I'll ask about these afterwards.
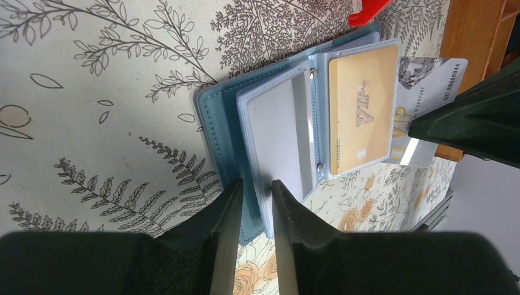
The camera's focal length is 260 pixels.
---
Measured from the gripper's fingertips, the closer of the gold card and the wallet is the wallet.
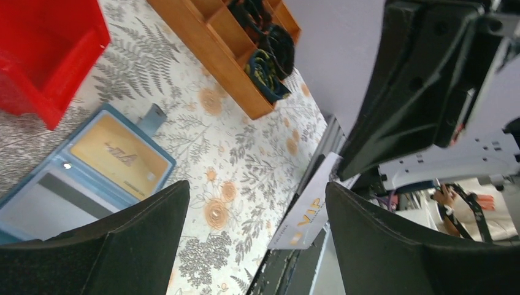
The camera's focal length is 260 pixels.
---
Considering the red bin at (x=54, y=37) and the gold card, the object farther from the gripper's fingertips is the red bin.
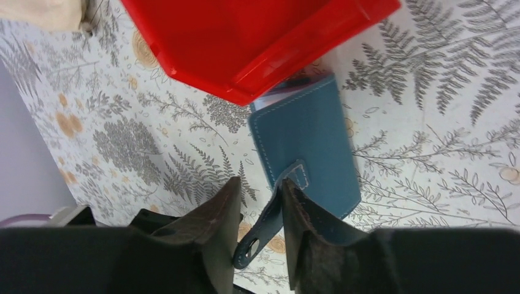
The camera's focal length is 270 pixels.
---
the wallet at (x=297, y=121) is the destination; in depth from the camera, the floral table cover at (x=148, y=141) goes closer
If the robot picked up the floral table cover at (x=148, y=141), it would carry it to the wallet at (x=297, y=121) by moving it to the right in the frame.
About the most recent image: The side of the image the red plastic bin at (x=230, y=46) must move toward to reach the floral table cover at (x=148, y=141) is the left.
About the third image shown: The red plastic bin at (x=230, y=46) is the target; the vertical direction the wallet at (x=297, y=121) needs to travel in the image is up.
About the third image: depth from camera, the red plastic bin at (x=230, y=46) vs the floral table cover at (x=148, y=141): closer
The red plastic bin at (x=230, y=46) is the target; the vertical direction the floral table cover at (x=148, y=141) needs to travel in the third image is up.
